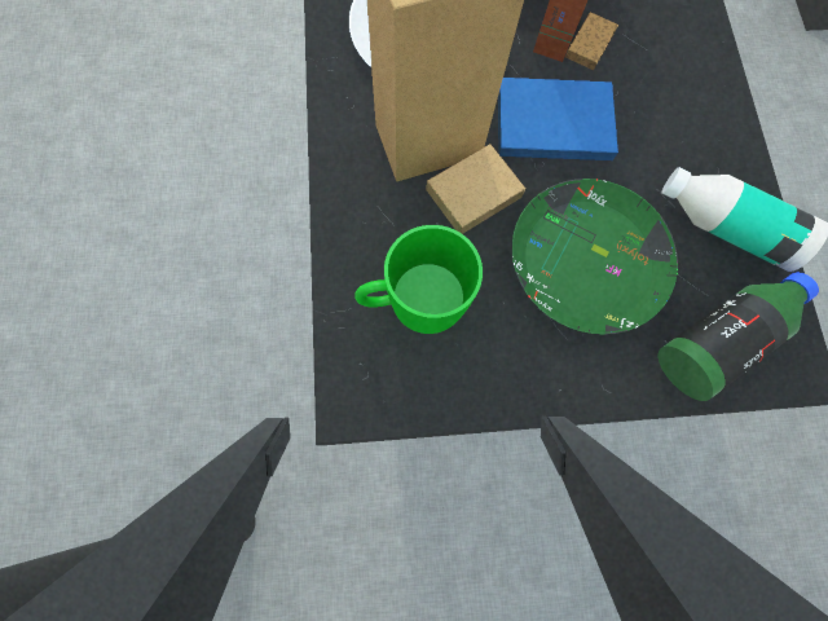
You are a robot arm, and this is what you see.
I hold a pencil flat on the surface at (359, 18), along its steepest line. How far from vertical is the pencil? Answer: Approximately 61°
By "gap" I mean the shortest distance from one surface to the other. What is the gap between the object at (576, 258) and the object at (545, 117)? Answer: Approximately 37 millimeters
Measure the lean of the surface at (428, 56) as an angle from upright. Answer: Approximately 0°
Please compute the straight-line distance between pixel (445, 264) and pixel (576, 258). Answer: Approximately 141 millimeters
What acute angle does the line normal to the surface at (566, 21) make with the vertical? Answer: Approximately 90°
